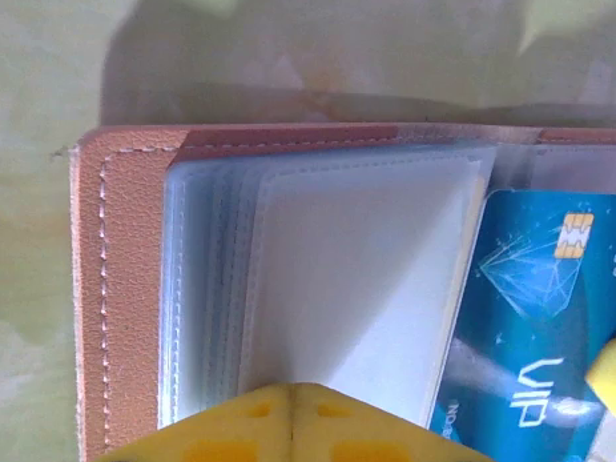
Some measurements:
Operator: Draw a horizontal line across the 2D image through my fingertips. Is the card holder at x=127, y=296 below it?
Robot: no
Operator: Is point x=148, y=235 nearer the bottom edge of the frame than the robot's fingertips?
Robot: no
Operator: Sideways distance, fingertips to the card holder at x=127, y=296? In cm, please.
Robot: 2.4 to the left
